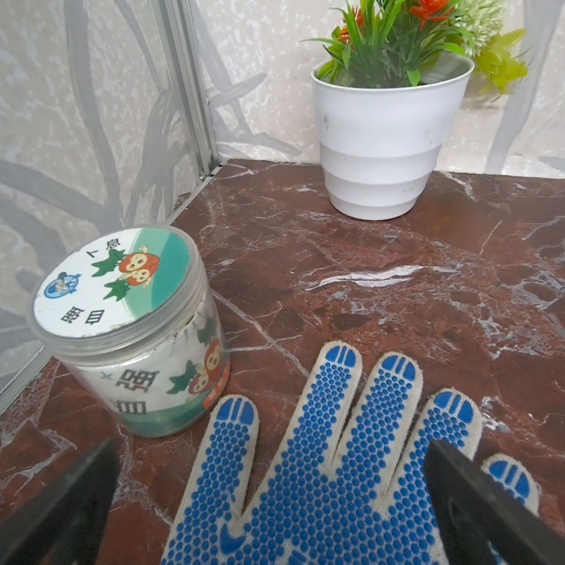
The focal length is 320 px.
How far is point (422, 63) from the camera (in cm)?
24.4
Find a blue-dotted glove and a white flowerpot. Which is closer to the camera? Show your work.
Blue-dotted glove: at (340, 504), depth ≈ 15.2 cm
White flowerpot: at (383, 130), depth ≈ 24.4 cm
Compare the depths: 15.2 < 24.4
Answer: blue-dotted glove
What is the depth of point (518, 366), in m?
0.197
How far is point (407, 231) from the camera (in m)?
0.299
